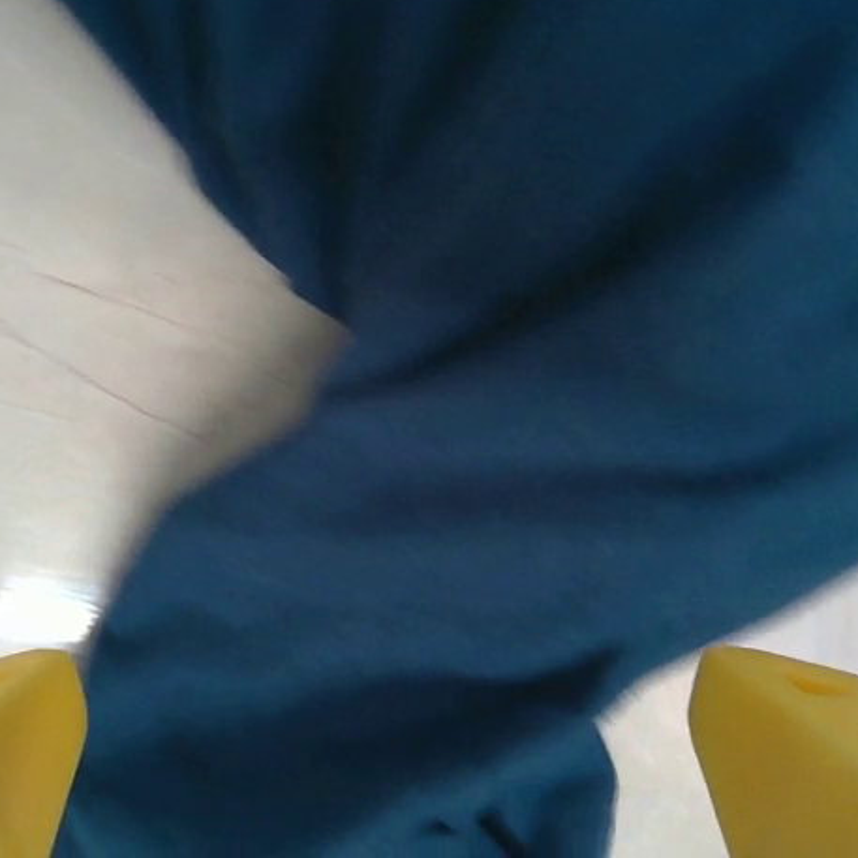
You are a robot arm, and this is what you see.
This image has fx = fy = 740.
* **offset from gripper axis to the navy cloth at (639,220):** 4.8 cm right; 4.4 cm up.
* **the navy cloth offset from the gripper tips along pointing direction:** 7.2 cm.
